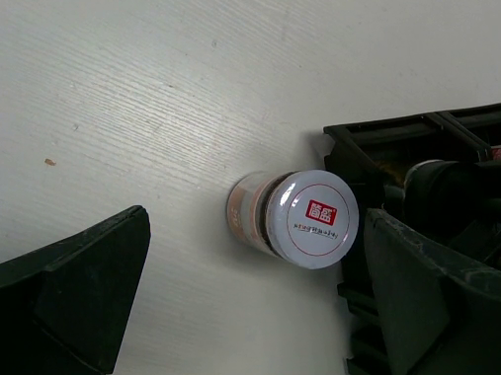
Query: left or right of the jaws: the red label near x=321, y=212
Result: Right.
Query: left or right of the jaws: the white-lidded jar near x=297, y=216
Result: Right.
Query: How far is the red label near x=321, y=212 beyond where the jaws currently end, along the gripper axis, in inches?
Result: 2.0in.
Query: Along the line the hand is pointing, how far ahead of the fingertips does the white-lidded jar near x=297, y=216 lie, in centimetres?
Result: 4.5cm.
